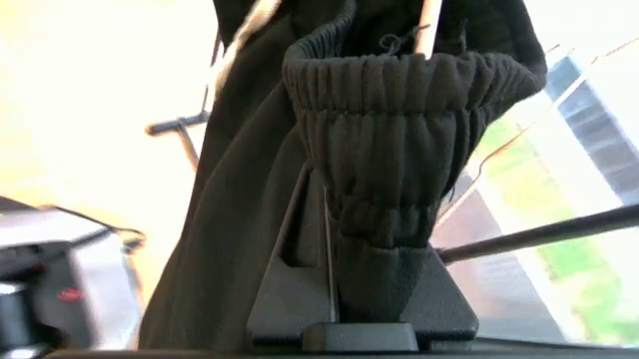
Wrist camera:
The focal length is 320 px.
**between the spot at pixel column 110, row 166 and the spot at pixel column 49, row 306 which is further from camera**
The spot at pixel column 110, row 166, I'd say.

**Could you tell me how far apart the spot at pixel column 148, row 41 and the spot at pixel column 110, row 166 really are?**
Best guess: 56.5 cm.

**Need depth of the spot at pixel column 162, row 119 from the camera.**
Estimated at 119.3 cm.

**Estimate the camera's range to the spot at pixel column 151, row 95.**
Roughly 121.4 cm from the viewpoint.

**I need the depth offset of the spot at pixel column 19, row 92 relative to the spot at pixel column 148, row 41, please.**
Close to -25.5 cm.

